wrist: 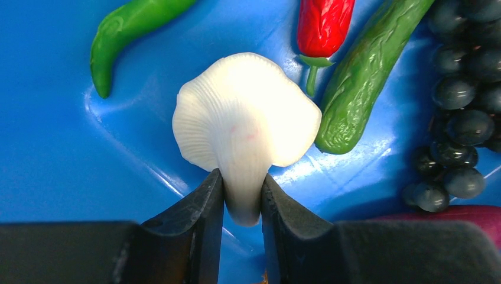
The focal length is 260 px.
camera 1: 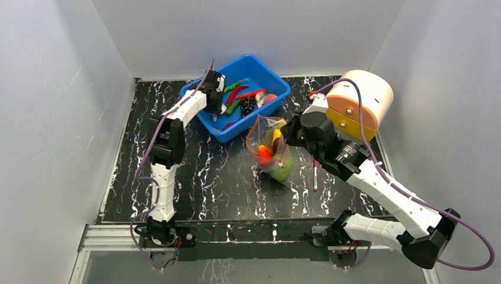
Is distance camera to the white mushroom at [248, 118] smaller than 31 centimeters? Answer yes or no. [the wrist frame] yes
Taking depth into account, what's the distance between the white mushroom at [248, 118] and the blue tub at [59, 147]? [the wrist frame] approximately 11.1 centimeters
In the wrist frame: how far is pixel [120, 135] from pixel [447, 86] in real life approximately 19.6 centimeters
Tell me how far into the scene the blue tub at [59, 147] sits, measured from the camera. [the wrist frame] approximately 14.5 centimeters
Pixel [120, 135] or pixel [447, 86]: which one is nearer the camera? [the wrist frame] pixel [447, 86]
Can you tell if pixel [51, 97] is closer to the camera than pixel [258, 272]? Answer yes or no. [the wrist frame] yes
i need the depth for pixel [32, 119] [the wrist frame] approximately 13.9 centimeters
